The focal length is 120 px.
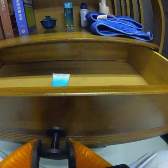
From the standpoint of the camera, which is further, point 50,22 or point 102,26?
point 50,22

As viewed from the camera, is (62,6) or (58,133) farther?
(62,6)

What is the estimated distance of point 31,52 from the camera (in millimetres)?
361

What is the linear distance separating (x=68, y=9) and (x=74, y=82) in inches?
15.38

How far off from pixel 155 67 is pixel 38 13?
55.9 cm

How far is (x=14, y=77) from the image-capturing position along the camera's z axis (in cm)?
29.7

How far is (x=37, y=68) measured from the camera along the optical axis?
342 millimetres

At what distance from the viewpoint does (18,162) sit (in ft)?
0.212

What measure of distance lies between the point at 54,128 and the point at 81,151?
0.043 m

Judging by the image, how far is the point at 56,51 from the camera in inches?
14.59

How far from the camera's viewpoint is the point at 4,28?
12.90 inches

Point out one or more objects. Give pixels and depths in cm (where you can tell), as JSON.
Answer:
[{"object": "wooden countertop", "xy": [59, 37], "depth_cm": 26.1}, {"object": "folded blue towel", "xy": [119, 25], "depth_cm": 27.8}, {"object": "wooden drawer", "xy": [66, 110]}, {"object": "dark knob", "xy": [55, 141], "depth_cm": 11.3}, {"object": "white bottle", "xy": [84, 15]}, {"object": "blue bottle", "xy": [68, 14], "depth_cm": 44.4}]

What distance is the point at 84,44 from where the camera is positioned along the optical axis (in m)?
0.369

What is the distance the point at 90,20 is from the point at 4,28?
1.017 feet

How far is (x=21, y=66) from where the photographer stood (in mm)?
357

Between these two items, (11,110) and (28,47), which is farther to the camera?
(28,47)

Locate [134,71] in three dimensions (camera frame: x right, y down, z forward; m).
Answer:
(0.164, -0.047, 0.358)

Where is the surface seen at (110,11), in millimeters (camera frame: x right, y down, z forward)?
(156, -404, 471)
